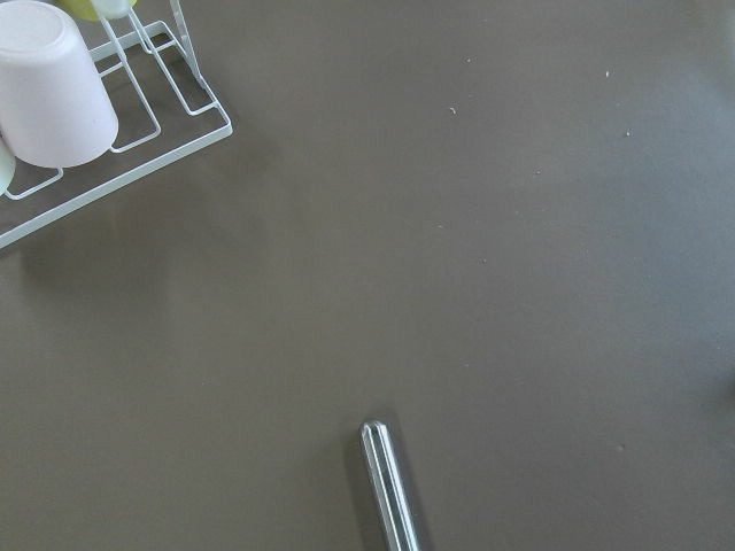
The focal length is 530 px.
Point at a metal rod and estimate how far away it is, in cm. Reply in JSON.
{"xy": [394, 510], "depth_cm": 39.0}
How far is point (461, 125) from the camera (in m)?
0.511
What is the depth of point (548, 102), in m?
0.531
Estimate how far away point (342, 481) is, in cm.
40.3
